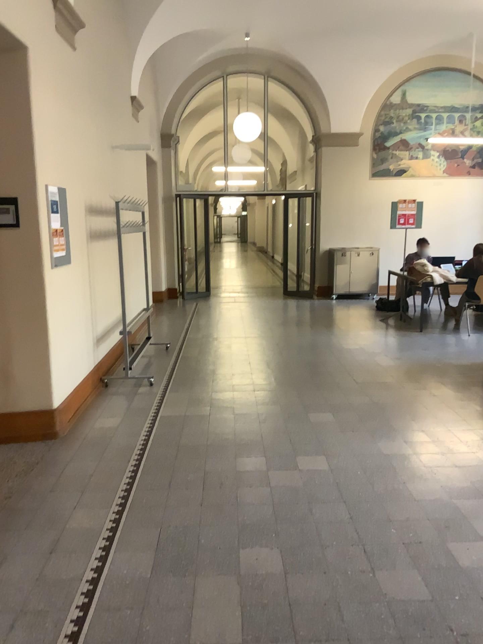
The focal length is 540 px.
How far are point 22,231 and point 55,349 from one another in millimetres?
879

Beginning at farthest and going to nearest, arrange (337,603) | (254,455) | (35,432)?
(35,432) > (254,455) > (337,603)

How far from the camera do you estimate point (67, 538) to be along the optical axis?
265cm

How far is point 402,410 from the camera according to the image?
14.2 feet

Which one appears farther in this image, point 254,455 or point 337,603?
point 254,455

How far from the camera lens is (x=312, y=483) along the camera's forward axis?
3.18 metres

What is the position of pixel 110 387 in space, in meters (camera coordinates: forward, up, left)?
(4.96, -0.67, 1.20)

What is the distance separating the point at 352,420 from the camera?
4137 mm

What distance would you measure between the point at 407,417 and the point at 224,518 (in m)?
1.96

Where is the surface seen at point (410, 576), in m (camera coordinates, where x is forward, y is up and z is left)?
(2.35, -1.15, -0.74)

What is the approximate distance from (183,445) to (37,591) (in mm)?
1541

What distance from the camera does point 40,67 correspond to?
12.1 feet

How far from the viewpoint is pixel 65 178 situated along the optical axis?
4148 mm

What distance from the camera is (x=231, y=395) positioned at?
473cm

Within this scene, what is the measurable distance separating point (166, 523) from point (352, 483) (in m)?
1.12

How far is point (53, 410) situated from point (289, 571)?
2232 mm

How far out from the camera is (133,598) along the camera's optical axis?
2.23 m

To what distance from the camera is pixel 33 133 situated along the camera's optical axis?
359 centimetres

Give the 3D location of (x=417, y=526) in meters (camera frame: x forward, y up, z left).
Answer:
(2.73, -1.08, -0.90)

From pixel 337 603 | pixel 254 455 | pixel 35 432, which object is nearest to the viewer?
pixel 337 603

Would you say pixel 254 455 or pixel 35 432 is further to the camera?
pixel 35 432

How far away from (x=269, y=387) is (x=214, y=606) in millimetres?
2804
